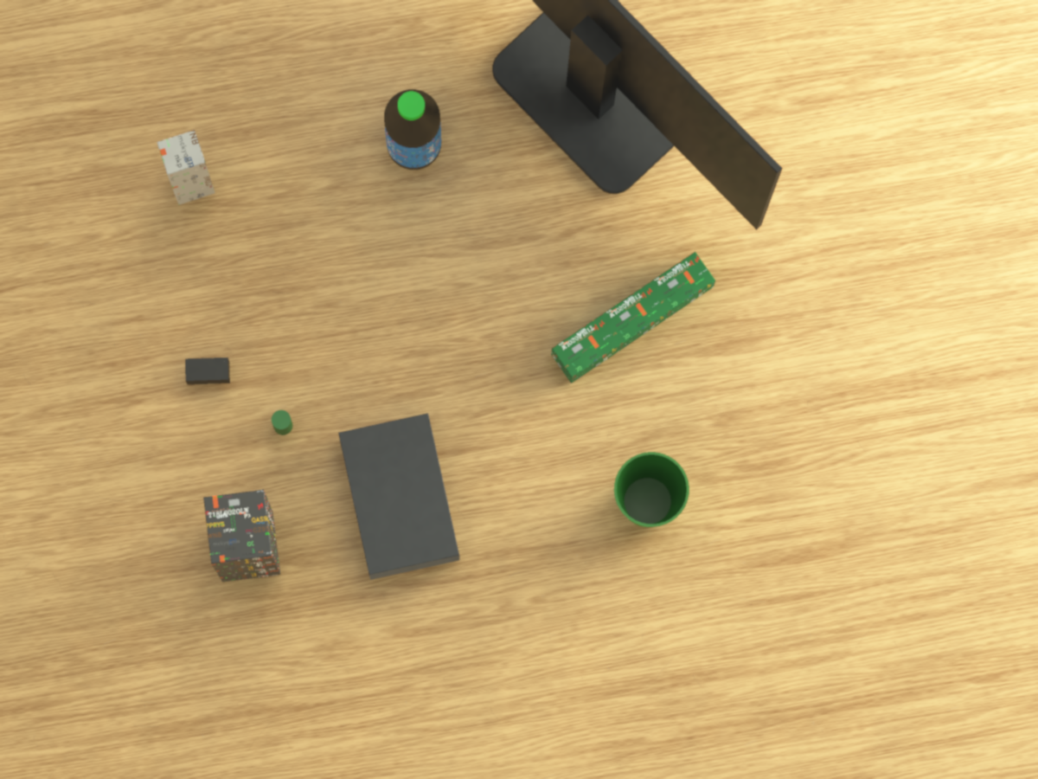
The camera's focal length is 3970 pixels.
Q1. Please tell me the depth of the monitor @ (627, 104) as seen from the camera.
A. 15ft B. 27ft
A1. A. 15ft

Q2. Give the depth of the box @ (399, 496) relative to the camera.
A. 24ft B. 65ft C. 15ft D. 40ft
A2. C. 15ft

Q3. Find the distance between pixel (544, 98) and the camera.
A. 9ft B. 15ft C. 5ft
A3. B. 15ft

